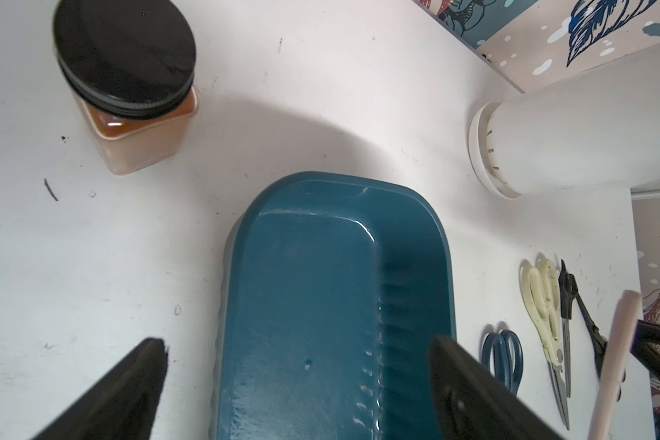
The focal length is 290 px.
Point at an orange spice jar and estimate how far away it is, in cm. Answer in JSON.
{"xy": [124, 43], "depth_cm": 9.7}
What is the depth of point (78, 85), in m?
0.094
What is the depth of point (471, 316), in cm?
32.1
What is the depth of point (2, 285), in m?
0.150
